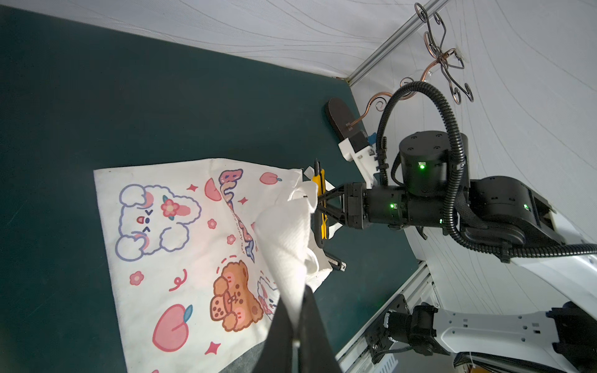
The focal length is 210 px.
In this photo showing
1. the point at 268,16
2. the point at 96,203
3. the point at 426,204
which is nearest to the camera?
the point at 426,204

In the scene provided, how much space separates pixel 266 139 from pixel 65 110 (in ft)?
1.151

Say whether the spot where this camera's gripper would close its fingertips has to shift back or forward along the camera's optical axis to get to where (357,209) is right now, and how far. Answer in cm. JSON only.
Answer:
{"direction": "forward", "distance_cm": 21.5}

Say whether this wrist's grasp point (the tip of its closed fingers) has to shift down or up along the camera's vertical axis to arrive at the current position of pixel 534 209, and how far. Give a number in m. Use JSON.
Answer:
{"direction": "up", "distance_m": 0.021}

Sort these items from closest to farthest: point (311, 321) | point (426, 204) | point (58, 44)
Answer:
point (311, 321), point (426, 204), point (58, 44)

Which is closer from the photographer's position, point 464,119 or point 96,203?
point 96,203

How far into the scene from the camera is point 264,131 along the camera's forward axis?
534 mm

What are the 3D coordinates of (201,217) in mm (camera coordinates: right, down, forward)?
(-172, 64, 385)

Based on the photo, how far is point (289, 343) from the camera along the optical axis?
64 mm

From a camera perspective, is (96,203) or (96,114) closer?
(96,203)

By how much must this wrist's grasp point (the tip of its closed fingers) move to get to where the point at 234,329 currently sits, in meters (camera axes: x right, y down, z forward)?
(-0.106, 0.191, 0.268)

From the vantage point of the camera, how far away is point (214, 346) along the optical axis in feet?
1.118

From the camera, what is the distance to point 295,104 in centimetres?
63.2

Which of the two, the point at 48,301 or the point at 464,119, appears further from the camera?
the point at 464,119

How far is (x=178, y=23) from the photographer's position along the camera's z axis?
0.443m

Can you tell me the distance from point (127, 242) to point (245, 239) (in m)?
0.181

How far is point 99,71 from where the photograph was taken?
366mm

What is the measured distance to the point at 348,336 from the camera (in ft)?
1.621

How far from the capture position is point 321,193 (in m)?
0.370

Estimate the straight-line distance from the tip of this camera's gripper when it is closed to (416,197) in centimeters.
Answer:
23.4

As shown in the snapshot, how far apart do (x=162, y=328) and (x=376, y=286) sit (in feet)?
1.713

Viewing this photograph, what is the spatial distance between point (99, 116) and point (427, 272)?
0.988 meters

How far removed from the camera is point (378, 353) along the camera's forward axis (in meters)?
0.512

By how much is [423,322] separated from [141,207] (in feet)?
2.042

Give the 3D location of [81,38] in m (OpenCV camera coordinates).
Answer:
(-0.375, -0.235, 0.365)

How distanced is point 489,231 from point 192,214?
1.393ft

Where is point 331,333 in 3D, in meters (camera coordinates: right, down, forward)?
(0.082, 0.322, 0.470)
